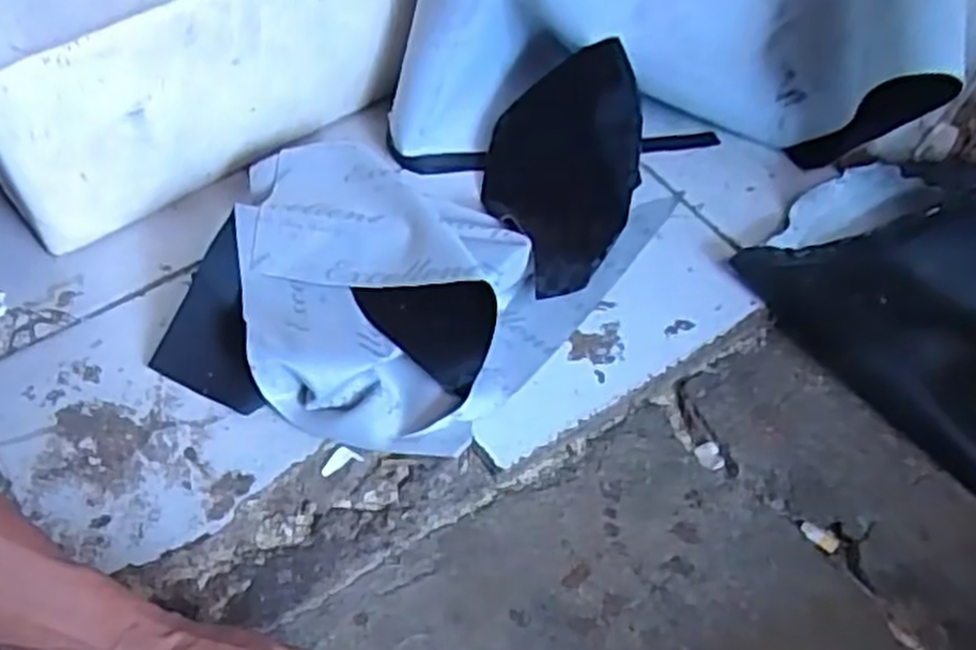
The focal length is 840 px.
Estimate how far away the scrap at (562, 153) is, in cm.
69.0
